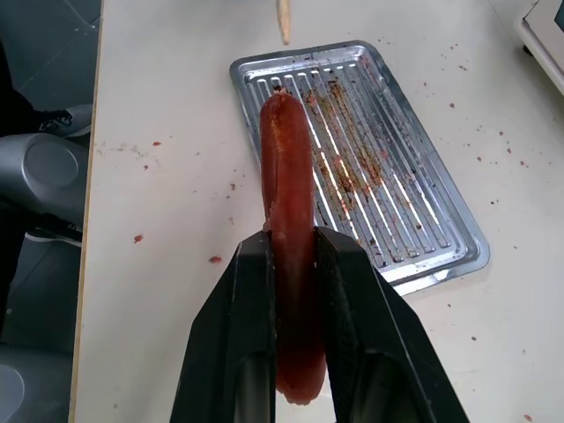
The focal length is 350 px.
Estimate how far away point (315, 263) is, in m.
0.090
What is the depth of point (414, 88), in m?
0.310
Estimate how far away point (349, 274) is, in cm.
7.0
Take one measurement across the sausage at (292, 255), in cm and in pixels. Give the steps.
Real span ≈ 9.1 cm
Endpoints: (281, 91), (302, 403)
Apparent span = √((302 − 281)² + (403 − 91)²) = 313 px
